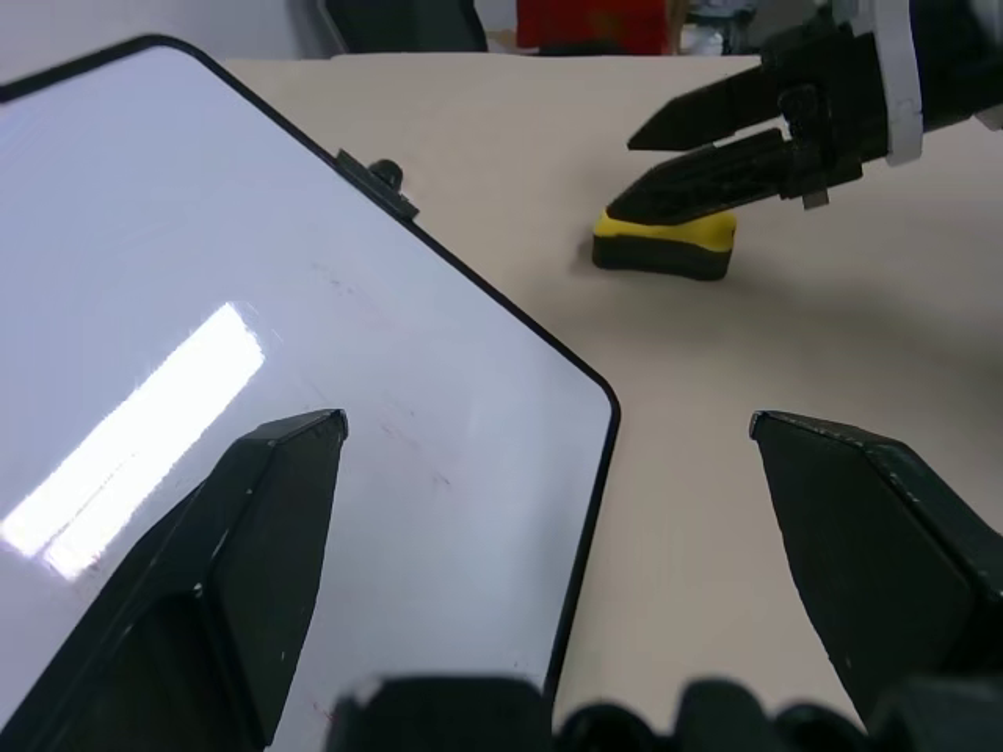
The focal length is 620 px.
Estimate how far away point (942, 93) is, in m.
0.214
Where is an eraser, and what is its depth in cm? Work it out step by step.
Location: (663, 242)
Edges: (593, 244), (732, 246)
Apparent size = √((732 − 593)² + (246 − 244)²) = 139 px
Actual size ≈ 6.9 cm
Distance = focal length × actual size ÷ apparent size = 620 × 6.9 ÷ 139 = 30.8 cm
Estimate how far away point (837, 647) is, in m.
0.079
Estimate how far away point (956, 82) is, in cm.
21.1
